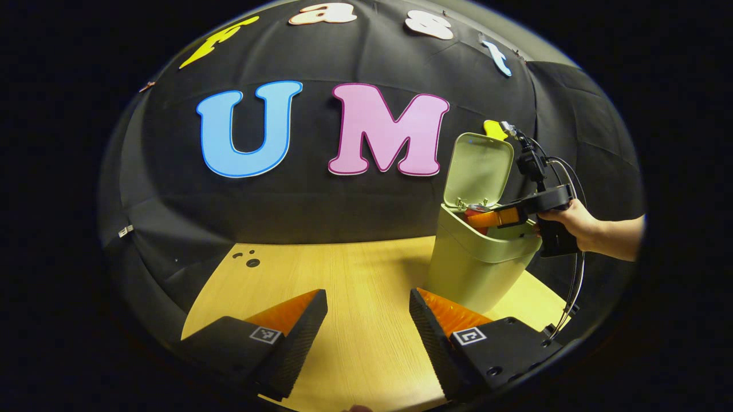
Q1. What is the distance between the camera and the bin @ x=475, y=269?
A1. It's about 26.7 centimetres away.

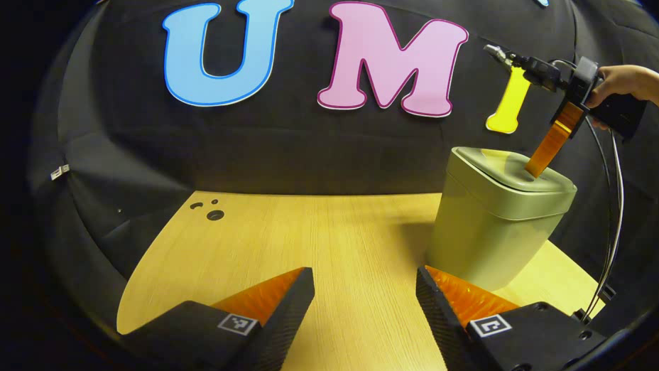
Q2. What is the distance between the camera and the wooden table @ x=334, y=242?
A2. It's about 52.7 centimetres away.

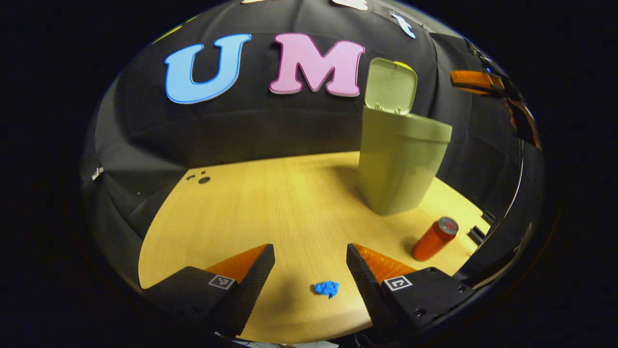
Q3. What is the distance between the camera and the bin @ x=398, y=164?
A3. It's about 29.8 centimetres away.

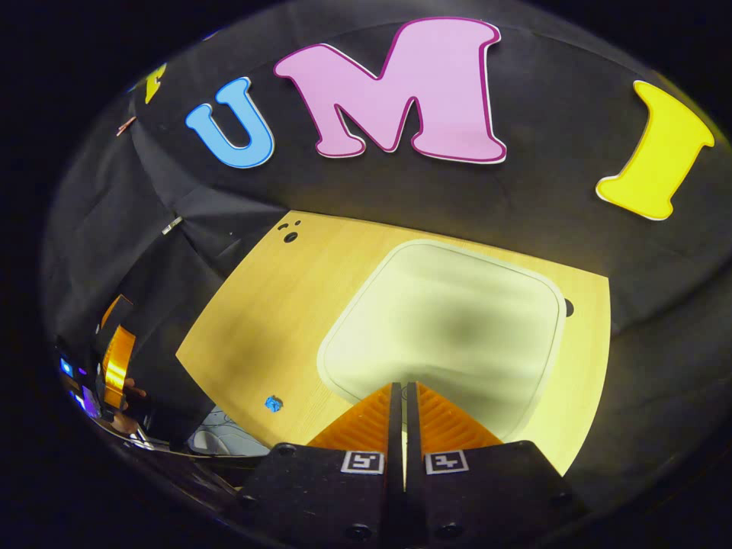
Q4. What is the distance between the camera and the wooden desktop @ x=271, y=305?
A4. It's about 64.3 centimetres away.

